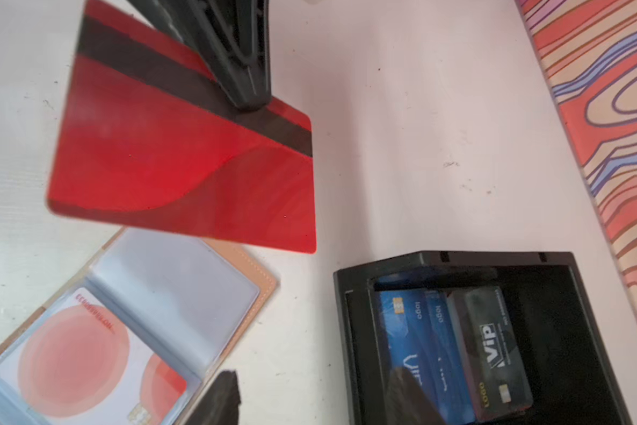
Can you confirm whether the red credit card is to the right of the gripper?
No.

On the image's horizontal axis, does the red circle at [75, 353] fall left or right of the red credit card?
Left.

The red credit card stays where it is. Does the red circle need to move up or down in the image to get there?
Up.

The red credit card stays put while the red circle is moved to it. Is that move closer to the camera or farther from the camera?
Closer.

